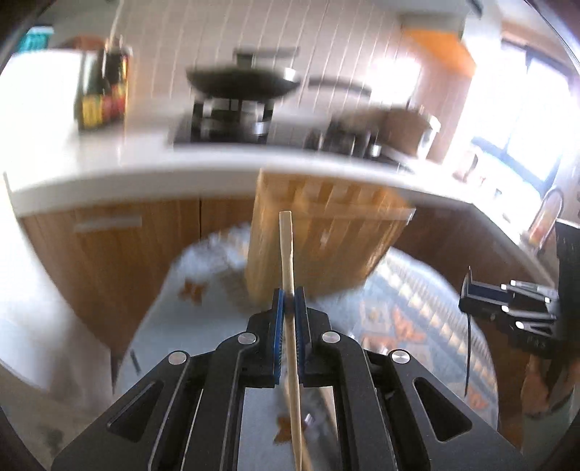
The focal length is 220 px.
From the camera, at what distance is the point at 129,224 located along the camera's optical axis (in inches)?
11.67

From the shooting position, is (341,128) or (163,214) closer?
(163,214)

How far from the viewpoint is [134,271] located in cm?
36.1

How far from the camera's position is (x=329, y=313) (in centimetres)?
28.1

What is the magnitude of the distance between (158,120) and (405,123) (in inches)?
39.18

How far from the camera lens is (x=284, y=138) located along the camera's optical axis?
1.621 ft

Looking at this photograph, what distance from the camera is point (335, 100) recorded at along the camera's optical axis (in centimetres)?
84.1

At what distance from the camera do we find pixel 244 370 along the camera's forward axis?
0.068 meters

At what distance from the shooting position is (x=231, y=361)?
68 millimetres

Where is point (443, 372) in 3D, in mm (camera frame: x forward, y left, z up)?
(229, -229, -198)

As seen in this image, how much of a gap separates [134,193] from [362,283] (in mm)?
364

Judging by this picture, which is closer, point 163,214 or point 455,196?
point 163,214

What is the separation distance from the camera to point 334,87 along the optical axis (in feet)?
2.606

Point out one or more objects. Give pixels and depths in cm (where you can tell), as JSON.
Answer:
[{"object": "black pan", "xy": [243, 82], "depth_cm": 37.6}, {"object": "chopstick", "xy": [288, 275]}, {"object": "round table", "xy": [152, 319], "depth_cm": 21.3}]

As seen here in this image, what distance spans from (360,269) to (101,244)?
42.8cm

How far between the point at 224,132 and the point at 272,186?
306mm

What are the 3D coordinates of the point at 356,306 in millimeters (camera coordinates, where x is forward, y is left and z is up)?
(300, -95, -95)

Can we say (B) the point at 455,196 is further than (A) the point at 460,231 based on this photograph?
No
